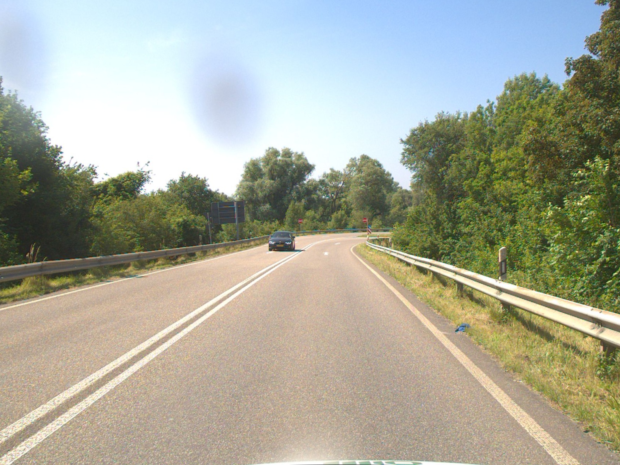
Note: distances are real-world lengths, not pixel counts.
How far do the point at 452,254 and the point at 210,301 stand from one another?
28956mm

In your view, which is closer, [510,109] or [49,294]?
[49,294]

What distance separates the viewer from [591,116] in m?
21.2

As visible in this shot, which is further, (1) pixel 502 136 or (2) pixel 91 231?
(1) pixel 502 136

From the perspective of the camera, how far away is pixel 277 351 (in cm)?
804

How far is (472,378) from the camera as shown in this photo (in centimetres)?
662

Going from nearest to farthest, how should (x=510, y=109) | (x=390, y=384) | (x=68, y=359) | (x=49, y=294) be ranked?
(x=390, y=384)
(x=68, y=359)
(x=49, y=294)
(x=510, y=109)

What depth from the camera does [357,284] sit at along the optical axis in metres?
17.9

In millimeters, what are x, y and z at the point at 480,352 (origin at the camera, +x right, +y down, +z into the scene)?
(2207, 1484, 8014)

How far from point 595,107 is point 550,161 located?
2351mm

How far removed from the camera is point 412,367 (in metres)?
7.10

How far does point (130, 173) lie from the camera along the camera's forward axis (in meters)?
49.3

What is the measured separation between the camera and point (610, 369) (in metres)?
6.42

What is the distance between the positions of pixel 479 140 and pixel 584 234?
48943 millimetres

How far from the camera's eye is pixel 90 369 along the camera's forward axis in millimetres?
6972

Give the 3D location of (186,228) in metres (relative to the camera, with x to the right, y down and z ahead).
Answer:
(-10.86, -0.33, 55.90)

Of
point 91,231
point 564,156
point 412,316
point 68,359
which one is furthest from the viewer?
point 91,231

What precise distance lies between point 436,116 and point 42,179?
52.8m

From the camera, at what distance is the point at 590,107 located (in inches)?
865

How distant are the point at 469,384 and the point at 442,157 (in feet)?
206

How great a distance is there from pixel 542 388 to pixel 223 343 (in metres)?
4.34

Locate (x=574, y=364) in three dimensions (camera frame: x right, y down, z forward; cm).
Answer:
(292, 139, 680)
